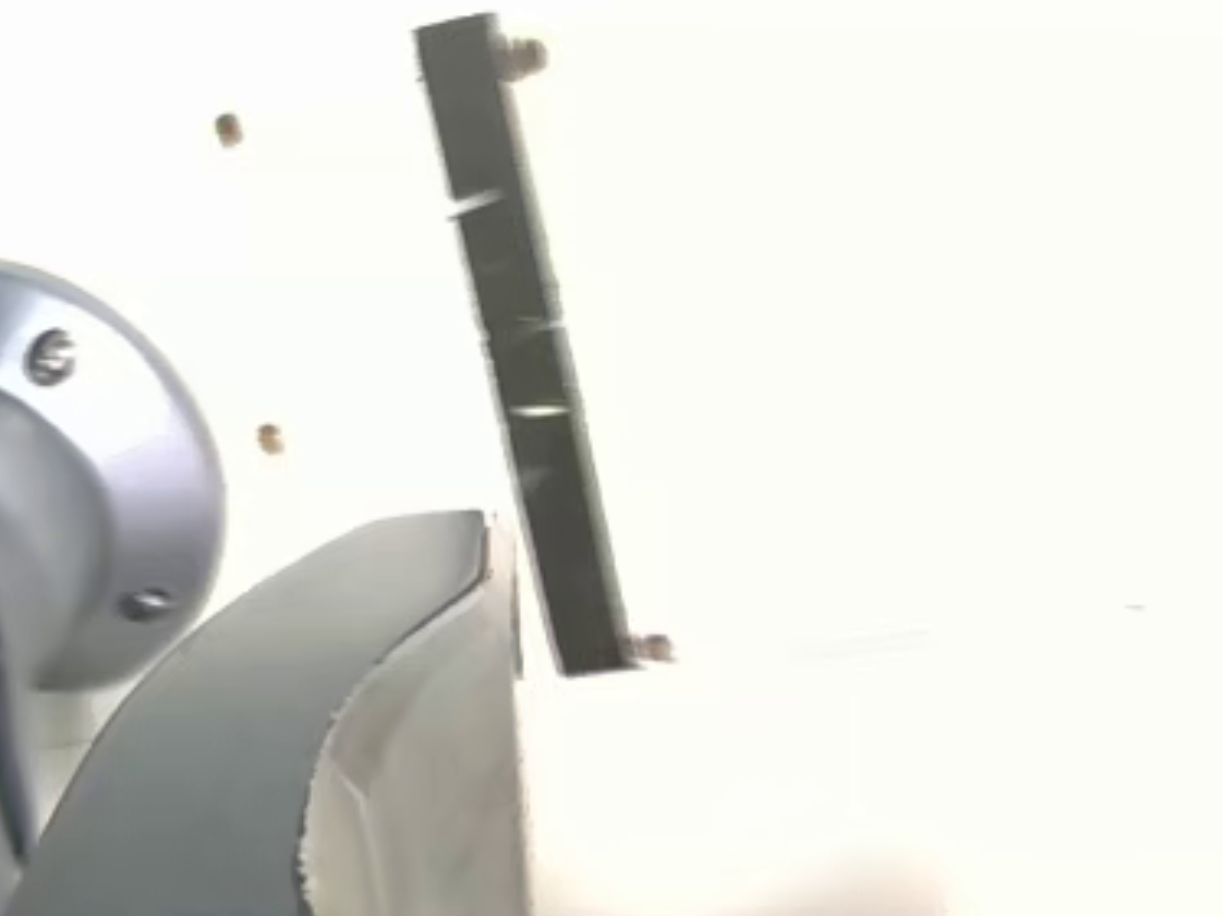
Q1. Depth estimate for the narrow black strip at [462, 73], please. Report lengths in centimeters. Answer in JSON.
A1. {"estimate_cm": 25.4}

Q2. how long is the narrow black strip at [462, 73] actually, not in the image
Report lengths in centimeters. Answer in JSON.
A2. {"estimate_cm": 14.9}

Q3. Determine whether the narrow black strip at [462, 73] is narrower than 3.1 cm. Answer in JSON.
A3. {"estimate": true}

